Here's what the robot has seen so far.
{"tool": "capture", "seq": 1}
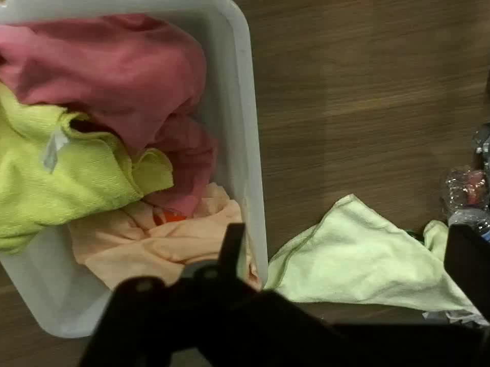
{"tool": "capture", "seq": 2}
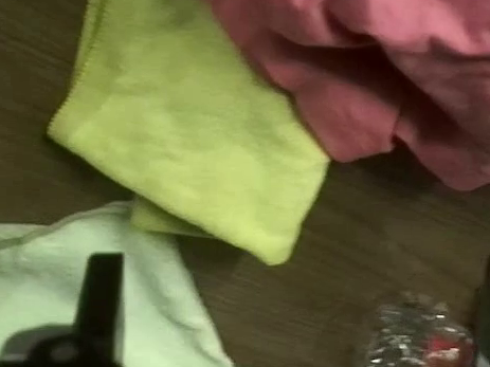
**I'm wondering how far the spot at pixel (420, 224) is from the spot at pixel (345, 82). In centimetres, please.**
approximately 14.3 centimetres

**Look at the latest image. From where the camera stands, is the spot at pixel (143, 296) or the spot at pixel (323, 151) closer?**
the spot at pixel (323, 151)

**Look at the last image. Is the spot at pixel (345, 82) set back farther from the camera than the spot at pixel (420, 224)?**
no

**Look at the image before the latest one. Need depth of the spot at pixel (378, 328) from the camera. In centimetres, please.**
approximately 9.2 centimetres

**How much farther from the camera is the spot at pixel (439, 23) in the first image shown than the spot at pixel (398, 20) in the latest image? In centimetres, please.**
12.8 centimetres

